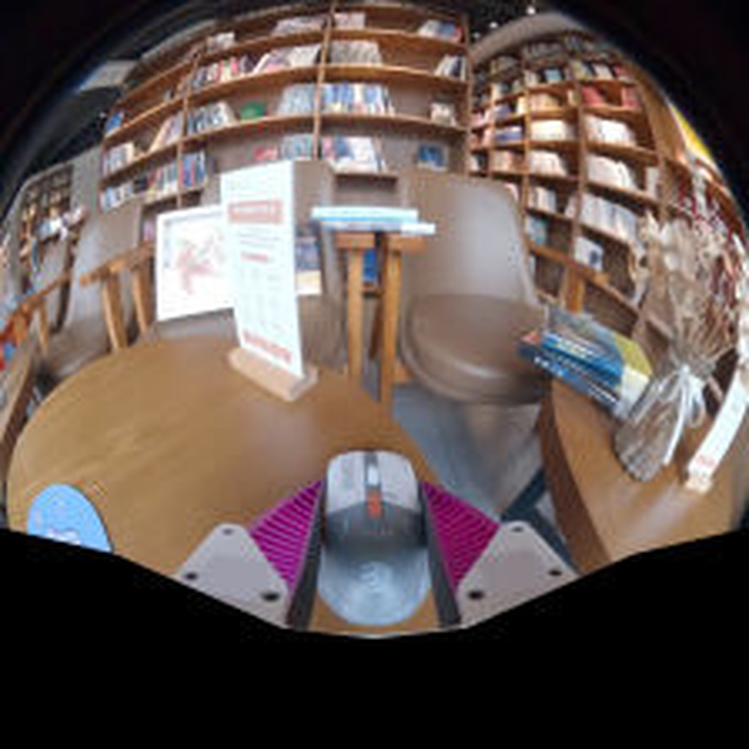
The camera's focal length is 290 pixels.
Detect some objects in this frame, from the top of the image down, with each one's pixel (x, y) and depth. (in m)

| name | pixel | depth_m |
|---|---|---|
| book | [429, 155] | 1.380 |
| book | [262, 155] | 1.359 |
| white menu sign | [255, 202] | 0.200 |
| book | [342, 212] | 0.523 |
| book | [536, 229] | 2.162 |
| book | [305, 239] | 0.729 |
| small wooden side table | [352, 242] | 0.502 |
| framed floral picture | [192, 259] | 0.597 |
| brown leather chair | [469, 299] | 0.815 |
| brown leather chair | [322, 319] | 0.639 |
| book | [583, 339] | 0.342 |
| book | [533, 352] | 0.354 |

